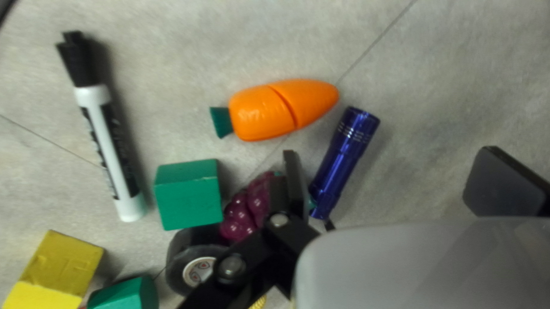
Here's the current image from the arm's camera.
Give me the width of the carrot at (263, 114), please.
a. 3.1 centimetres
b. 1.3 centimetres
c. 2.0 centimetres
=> a
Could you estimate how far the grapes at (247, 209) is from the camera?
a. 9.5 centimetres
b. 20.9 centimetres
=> b
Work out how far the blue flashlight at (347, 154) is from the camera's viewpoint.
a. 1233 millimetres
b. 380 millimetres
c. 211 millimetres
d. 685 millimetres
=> c
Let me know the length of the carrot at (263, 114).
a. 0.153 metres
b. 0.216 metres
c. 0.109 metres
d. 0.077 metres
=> d
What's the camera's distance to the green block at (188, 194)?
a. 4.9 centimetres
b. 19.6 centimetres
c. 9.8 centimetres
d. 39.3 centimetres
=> b
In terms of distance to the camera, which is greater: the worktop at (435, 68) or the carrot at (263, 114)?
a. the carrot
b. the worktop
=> b
